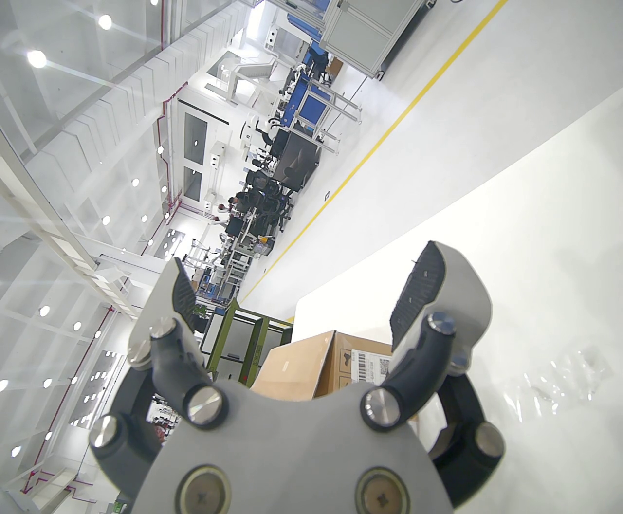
[request] Estimate depth: pixel (157, 213).
[reply] Pixel (157, 213) sits about 5.65 meters away.
[request] Estimate depth: pixel (144, 166).
[reply] Pixel (144, 166) sits about 4.73 meters away.
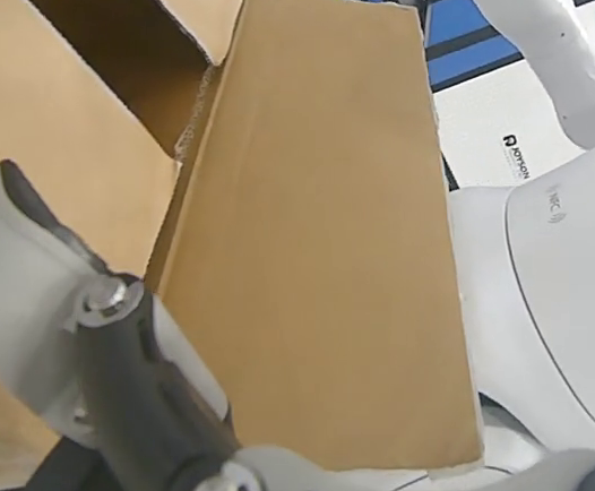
[request] Estimate depth: pixel (421, 10).
[reply] Pixel (421, 10) sits about 1.13 meters away.
[request] Estimate depth: pixel (480, 306).
[reply] Pixel (480, 306) sits about 0.37 meters away.
